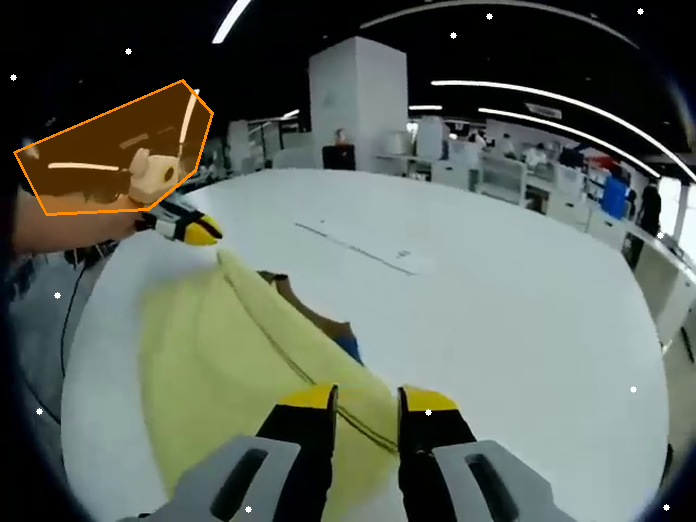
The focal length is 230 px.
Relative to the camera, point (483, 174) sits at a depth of 63.9 inches.
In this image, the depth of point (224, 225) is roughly 19.0 inches.
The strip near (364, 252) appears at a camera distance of 13.1 inches.
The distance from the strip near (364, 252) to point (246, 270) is 6.6 inches.
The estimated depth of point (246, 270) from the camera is 10.6 inches.
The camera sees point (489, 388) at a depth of 5.7 inches.
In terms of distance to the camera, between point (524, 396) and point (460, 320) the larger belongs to point (460, 320).
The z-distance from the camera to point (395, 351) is 7.3 inches.
